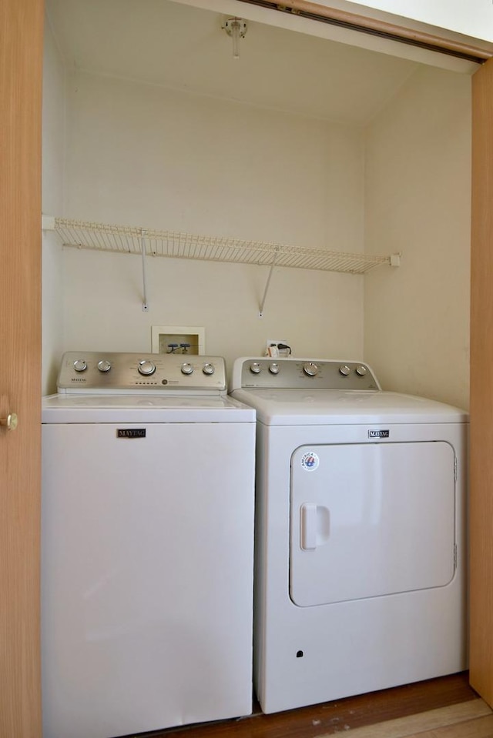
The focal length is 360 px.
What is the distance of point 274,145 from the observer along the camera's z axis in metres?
2.11

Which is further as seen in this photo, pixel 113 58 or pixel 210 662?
pixel 113 58

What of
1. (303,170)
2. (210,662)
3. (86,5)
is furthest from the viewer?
(303,170)

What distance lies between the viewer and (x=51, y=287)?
1.63m

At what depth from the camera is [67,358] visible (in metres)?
1.58

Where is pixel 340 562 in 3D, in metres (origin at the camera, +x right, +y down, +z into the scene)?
(0.31, 0.63, 1.18)

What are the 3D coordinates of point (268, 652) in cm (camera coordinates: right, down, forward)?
(7, 88, 113)

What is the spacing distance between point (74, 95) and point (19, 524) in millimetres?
2018

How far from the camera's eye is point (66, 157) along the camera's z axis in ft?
5.97

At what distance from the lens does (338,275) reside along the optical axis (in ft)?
7.30

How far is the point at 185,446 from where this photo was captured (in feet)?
3.57

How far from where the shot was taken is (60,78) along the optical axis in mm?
1732

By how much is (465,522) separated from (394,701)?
2.11 ft

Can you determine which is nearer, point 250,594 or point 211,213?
point 250,594

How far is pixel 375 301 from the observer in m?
2.14

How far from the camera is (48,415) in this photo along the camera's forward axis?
1.03 metres

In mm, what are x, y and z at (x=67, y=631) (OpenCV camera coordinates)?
(-504, 740, 1023)

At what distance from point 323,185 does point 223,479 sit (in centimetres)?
189

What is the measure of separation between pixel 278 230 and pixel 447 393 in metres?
1.27

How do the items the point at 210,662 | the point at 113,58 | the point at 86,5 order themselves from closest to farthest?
the point at 210,662, the point at 86,5, the point at 113,58

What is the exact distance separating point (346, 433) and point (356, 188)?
1730 millimetres

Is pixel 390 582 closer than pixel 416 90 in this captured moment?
Yes

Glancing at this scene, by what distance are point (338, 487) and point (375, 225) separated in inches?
63.6
